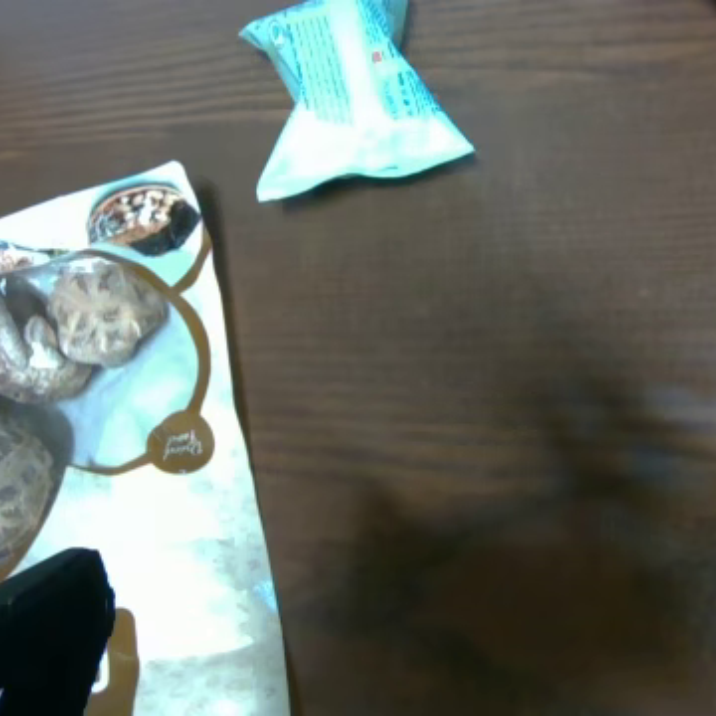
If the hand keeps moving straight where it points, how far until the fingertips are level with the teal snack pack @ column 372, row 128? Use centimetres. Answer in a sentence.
Along where the gripper points, the separation between its tips and the teal snack pack @ column 372, row 128 is 19.9 centimetres.
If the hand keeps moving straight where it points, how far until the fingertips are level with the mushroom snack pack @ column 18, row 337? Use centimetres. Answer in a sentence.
Along where the gripper points, the separation between its tips and the mushroom snack pack @ column 18, row 337 is 13.3 centimetres.
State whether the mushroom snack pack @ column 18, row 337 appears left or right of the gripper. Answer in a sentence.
Relative to the end effector, the mushroom snack pack @ column 18, row 337 falls on the left.
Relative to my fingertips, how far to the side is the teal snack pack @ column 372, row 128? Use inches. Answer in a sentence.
The left/right displacement of the teal snack pack @ column 372, row 128 relative to the tool tip is 0.6 inches to the left.
